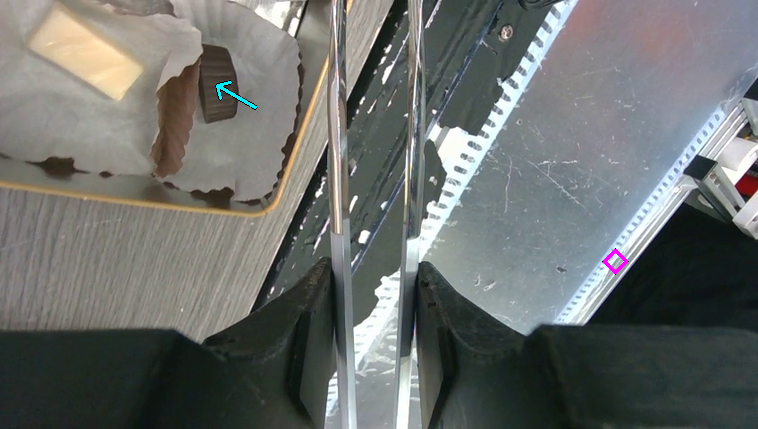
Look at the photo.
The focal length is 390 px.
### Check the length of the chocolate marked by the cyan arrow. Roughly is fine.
approximately 33 millimeters

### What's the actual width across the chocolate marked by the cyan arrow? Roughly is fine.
approximately 17 millimeters

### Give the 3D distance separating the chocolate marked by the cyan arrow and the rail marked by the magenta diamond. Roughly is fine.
approximately 600 millimeters

